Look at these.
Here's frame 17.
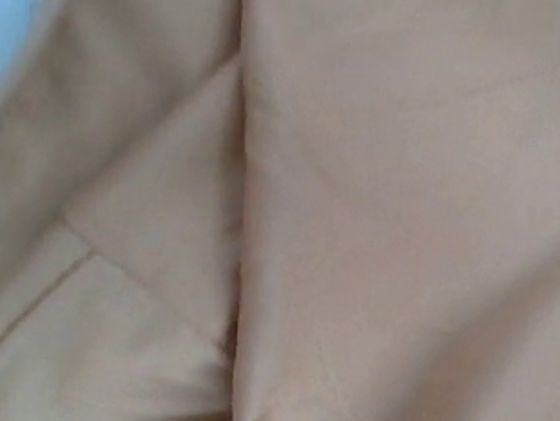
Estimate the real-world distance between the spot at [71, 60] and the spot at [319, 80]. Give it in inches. 2.1in.
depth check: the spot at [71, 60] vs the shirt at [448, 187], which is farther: The shirt at [448, 187].
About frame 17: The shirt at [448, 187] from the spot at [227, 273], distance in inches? 2.4in.
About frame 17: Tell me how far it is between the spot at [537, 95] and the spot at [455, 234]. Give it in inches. 1.8in.
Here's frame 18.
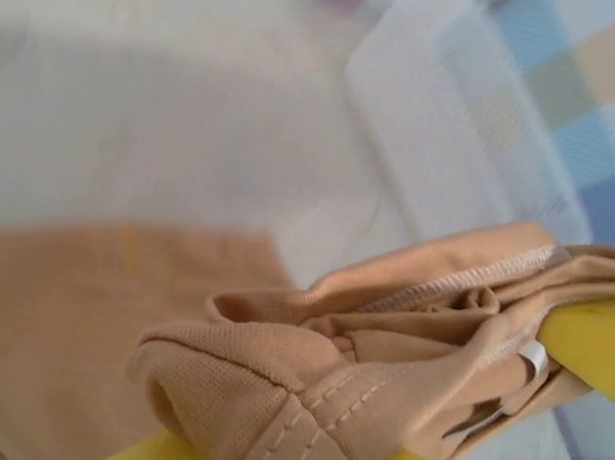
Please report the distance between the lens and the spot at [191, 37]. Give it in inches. 15.6in.
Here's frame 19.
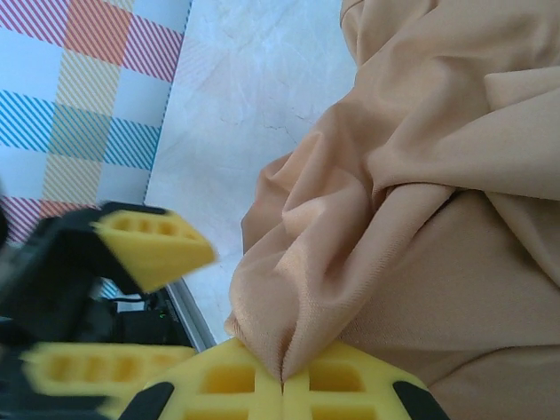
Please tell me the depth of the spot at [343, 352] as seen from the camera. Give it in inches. 2.9in.
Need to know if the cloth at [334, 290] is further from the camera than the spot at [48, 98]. No.
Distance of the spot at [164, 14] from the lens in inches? 23.4in.
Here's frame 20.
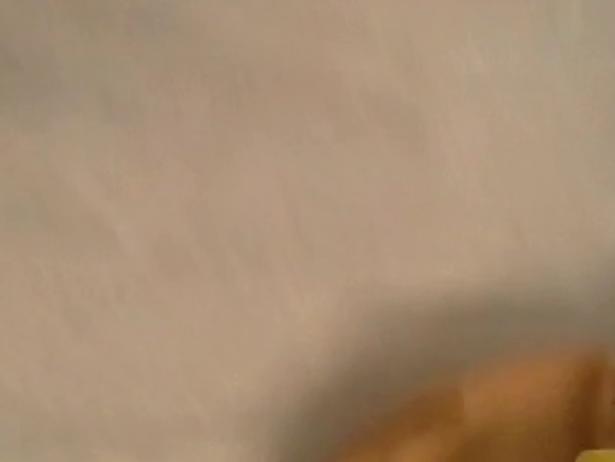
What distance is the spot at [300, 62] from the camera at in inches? 11.6in.
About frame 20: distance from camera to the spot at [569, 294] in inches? 13.0in.
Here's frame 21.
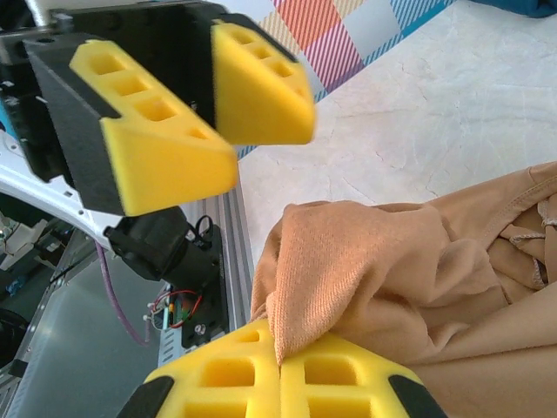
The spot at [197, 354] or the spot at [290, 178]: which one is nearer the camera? The spot at [197, 354].
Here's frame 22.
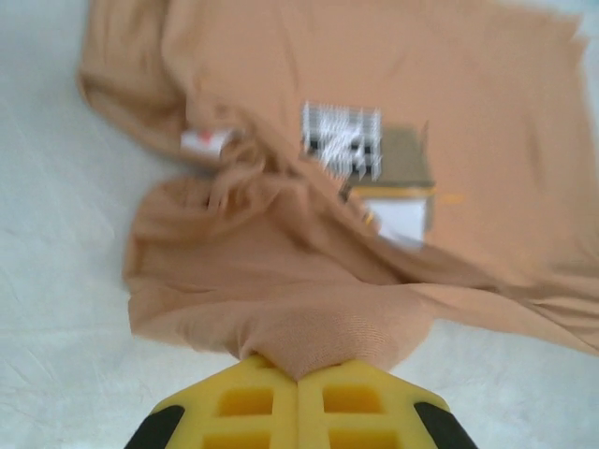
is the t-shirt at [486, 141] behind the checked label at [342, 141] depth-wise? Yes.
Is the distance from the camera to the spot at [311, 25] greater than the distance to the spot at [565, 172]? No.
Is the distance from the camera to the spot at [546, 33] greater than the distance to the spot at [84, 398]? Yes.
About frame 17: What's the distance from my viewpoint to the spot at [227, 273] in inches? 6.2in.
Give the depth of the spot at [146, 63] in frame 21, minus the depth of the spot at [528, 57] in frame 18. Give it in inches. -22.8in.
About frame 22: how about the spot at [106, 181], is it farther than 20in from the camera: No.
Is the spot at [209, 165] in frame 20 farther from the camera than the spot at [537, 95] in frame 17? Yes.
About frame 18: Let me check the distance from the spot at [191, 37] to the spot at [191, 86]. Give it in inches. 1.9in.
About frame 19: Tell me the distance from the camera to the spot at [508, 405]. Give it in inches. 4.9in.
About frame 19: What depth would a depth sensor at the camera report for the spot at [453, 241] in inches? 4.9in.
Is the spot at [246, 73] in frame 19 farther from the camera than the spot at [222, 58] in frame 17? Yes.
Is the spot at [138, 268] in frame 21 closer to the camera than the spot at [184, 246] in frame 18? No.
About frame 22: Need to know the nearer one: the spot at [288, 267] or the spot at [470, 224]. The spot at [288, 267].
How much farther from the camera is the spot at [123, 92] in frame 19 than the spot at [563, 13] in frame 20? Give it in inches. 9.7in.
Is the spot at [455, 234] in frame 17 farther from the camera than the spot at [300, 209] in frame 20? No.
